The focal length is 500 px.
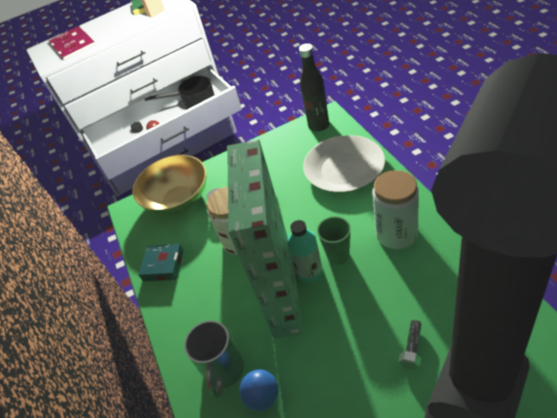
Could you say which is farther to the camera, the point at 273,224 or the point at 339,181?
the point at 339,181

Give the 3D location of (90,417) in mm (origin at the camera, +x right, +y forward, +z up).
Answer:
(-301, 794, -334)

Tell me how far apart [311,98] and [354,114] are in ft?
5.018

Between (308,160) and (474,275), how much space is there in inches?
32.28

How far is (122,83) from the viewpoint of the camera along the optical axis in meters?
2.291

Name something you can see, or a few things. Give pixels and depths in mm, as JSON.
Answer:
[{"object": "bowl", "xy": [170, 185], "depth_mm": 1285}, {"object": "bolt", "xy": [412, 347], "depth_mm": 856}, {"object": "mug", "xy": [207, 348], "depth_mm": 923}, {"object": "ball", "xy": [259, 390], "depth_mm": 816}]

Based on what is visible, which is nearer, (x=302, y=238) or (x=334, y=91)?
(x=302, y=238)

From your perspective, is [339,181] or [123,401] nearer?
[123,401]

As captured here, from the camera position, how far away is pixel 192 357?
2.825ft

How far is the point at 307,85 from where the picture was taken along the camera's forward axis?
1.220m

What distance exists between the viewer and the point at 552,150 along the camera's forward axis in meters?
0.294

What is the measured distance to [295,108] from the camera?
9.369 feet

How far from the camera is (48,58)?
2.200 meters

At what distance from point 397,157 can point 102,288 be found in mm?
1617

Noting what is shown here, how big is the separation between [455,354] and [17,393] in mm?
527

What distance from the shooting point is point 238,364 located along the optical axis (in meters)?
0.889

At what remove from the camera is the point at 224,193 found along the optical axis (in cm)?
103.7

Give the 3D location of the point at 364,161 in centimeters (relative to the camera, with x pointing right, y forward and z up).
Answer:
(20.9, 120.7, 11.4)
